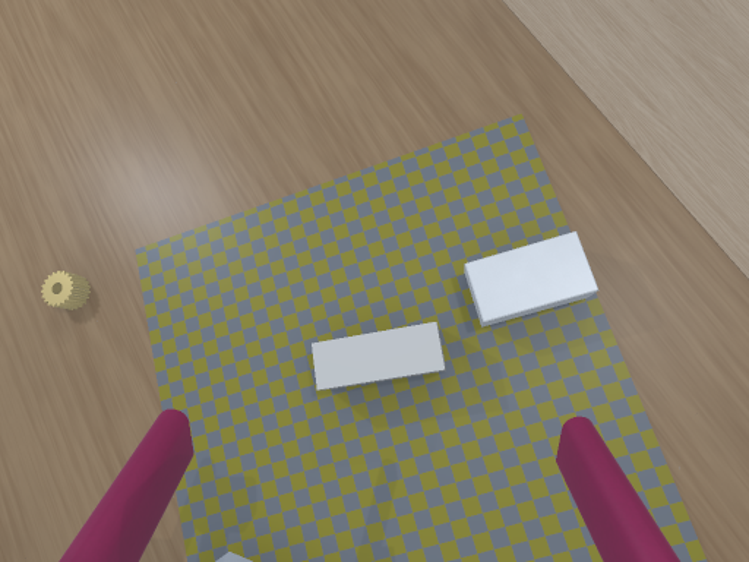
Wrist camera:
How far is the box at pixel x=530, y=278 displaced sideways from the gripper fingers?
Right 4.1 inches
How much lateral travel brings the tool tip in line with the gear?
Left 10.2 inches
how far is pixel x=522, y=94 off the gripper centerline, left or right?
Right 4.6 inches
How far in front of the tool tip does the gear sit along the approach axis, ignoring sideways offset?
Approx. 10.1 inches
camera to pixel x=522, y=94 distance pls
Approx. 15.3 inches
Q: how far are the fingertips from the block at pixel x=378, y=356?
Approx. 7.6 inches
